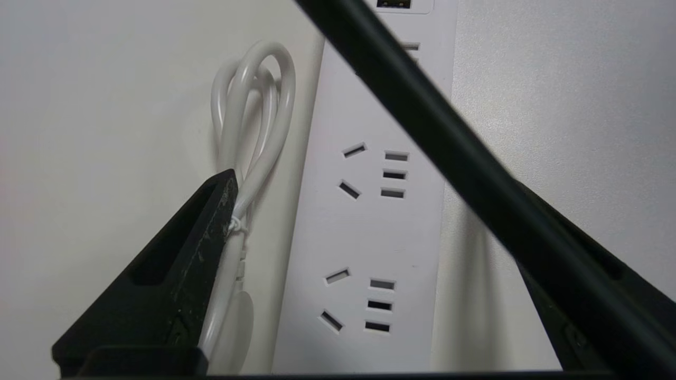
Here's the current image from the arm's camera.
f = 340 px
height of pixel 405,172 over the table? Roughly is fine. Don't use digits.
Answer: Three centimetres
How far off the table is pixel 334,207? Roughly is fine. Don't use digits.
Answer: Three centimetres
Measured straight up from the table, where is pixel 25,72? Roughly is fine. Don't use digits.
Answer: Zero centimetres
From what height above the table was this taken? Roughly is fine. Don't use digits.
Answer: Fifteen centimetres
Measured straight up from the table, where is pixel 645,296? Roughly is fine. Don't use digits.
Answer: Six centimetres
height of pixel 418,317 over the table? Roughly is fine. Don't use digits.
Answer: Three centimetres
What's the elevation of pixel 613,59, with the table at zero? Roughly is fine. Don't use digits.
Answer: Zero centimetres
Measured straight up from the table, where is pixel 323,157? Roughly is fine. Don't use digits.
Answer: Three centimetres
